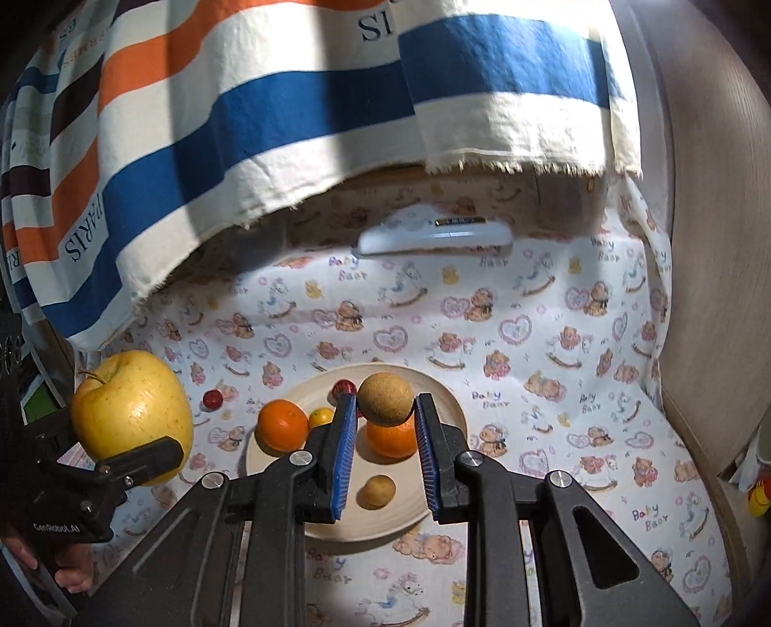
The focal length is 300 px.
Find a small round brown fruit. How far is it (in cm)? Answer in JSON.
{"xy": [386, 397], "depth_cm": 11.4}
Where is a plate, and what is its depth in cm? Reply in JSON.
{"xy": [360, 523], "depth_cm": 18.1}
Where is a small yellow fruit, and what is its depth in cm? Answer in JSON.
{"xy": [317, 416], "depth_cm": 25.0}
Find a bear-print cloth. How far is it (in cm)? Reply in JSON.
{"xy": [544, 336], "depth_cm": 27.5}
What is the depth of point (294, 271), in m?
0.28
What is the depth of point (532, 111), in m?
0.14
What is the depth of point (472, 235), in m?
0.23
